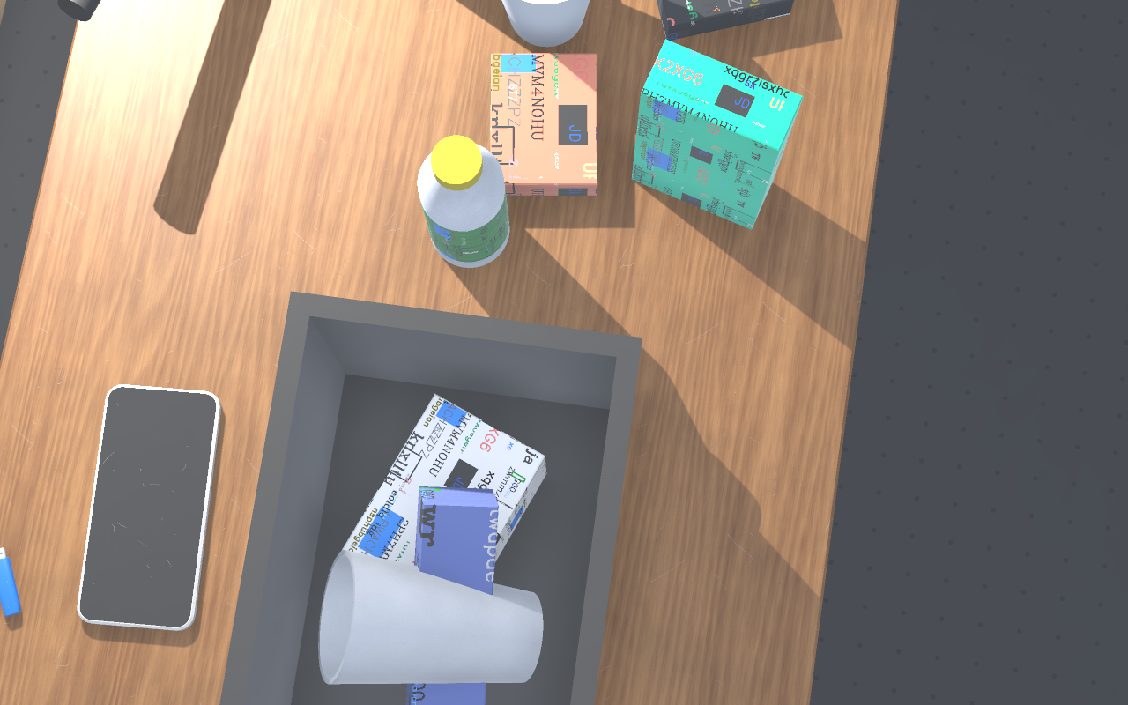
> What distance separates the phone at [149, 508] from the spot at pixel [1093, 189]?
114.1 centimetres.
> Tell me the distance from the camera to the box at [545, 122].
121.0 centimetres.
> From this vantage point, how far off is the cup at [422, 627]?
101.8 centimetres.
